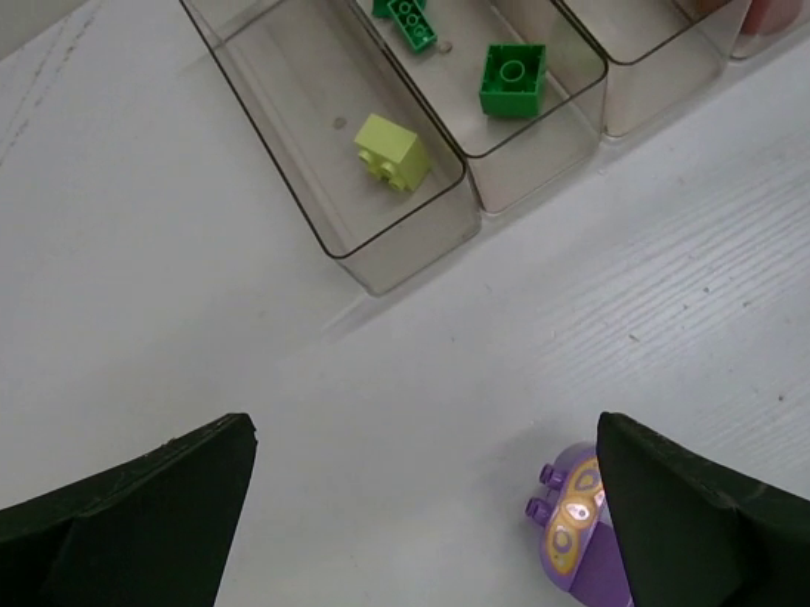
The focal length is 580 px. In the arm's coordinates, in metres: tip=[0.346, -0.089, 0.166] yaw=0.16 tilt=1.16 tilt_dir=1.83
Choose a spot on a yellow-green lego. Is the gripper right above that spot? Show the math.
Yellow-green lego: pixel (395, 155)
Where the gripper would land: (497, 469)
Gap right in the image: about -0.044 m
Gap up in the image: about 0.162 m
Image right, in the arm's axes = (cos(yaw), sin(yaw)) = (cos(0.16), sin(0.16)) = (0.987, 0.159)
Image up, in the arm's axes = (-sin(yaw), cos(yaw)) = (-0.159, 0.987)
Move = gap right * image right + gap up * image up = -0.044 * (0.987, 0.159) + 0.162 * (-0.159, 0.987) = (-0.069, 0.153) m
Target = tip + move = (0.346, -0.089) + (-0.069, 0.153) = (0.277, 0.064) m
Distance to move = sqrt((-0.069)^2 + 0.153^2) = 0.168 m
Lined up (within 0.02 m)? 0.168 >= 0.02, so no
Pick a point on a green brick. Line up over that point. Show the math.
Green brick: pixel (513, 81)
Where the gripper would land: (497, 469)
Gap right in the image: about 0.020 m
Gap up in the image: about 0.202 m
Image right, in the arm's axes = (cos(yaw), sin(yaw)) = (cos(0.16), sin(0.16)) = (0.987, 0.159)
Image up, in the arm's axes = (-sin(yaw), cos(yaw)) = (-0.159, 0.987)
Move = gap right * image right + gap up * image up = 0.020 * (0.987, 0.159) + 0.202 * (-0.159, 0.987) = (-0.012, 0.203) m
Target = tip + move = (0.346, -0.089) + (-0.012, 0.203) = (0.334, 0.114) m
Distance to move = sqrt((-0.012)^2 + 0.203^2) = 0.203 m
Lined up already (within 0.02 m)? 0.203 >= 0.02, so no
